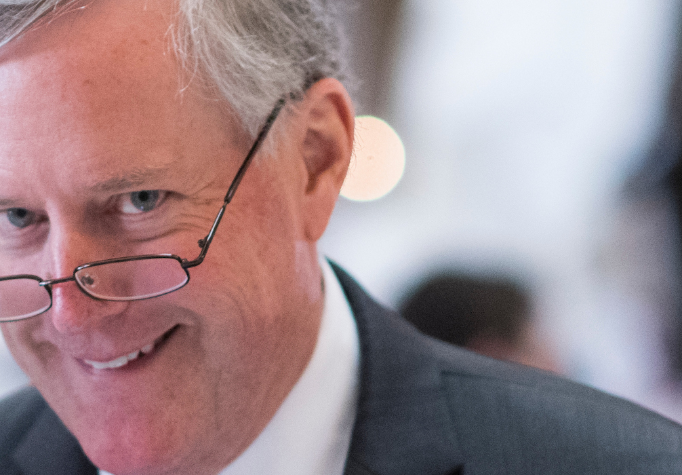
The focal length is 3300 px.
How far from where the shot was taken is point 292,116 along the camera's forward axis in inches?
111

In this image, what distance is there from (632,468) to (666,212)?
14.2 m

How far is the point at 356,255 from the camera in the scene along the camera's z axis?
30.2 ft

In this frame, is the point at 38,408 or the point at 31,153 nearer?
the point at 31,153

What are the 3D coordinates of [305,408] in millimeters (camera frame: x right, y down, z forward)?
(-32, 155, 2995)

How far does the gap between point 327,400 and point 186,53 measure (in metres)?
0.53

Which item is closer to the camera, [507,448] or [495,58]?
[507,448]

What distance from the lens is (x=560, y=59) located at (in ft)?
35.7

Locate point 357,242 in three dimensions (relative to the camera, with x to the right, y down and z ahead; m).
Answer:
(0.05, 0.01, 9.32)

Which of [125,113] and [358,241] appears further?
[358,241]

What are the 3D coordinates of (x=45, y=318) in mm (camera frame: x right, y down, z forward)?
(-246, 68, 2753)

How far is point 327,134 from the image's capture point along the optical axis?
2916mm

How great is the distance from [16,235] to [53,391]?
165 millimetres

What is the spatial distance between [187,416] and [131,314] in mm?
136

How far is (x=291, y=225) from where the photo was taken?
2830 millimetres

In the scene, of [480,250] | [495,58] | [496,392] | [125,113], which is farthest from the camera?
[495,58]

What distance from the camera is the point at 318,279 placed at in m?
3.01

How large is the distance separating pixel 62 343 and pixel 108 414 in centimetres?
8

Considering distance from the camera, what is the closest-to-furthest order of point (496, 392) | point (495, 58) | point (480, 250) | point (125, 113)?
point (125, 113) < point (496, 392) < point (480, 250) < point (495, 58)

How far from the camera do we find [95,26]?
2577mm

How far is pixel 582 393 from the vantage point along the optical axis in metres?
3.01

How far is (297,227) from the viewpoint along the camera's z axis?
286 centimetres
